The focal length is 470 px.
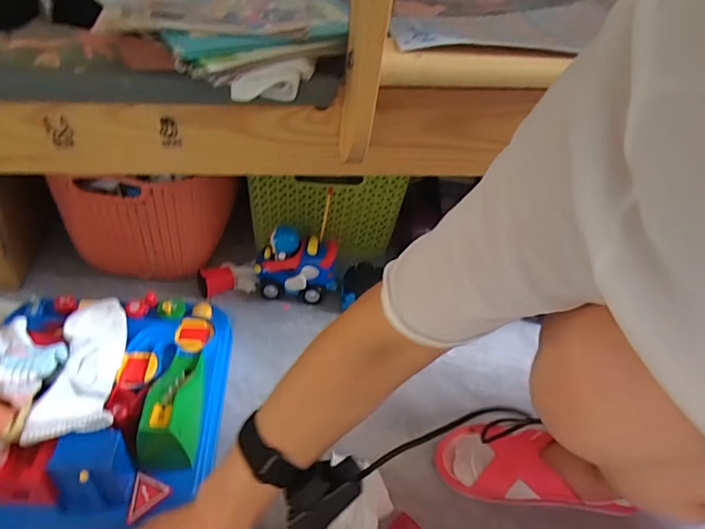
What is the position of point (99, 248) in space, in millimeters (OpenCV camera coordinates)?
(-387, -24, 679)

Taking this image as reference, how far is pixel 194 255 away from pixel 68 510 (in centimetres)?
38.7

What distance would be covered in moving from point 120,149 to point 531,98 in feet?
1.64

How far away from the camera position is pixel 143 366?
1.823 feet

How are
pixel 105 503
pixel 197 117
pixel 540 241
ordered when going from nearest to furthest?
pixel 540 241
pixel 105 503
pixel 197 117

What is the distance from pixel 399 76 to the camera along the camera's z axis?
479 millimetres

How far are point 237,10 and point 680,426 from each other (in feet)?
1.78

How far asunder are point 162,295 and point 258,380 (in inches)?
9.09

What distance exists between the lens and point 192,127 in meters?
0.53

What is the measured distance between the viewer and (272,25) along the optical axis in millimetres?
490

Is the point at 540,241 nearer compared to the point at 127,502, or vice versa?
the point at 540,241

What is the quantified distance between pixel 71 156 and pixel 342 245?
0.46 meters

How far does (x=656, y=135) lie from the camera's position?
0.596ft

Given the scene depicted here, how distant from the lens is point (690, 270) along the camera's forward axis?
195 mm

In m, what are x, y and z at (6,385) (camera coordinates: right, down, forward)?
(-0.317, 0.111, 0.396)

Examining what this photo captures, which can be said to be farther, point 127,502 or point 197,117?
point 197,117

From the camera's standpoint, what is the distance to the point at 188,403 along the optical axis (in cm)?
48.7

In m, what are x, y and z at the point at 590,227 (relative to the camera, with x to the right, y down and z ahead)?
(0.094, -0.015, 0.203)

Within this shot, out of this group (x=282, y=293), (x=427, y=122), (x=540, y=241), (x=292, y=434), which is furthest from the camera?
(x=282, y=293)

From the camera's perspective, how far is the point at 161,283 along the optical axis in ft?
2.45

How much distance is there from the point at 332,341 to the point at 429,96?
0.35m

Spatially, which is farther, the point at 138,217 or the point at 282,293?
the point at 282,293

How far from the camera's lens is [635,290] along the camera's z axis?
0.20 metres
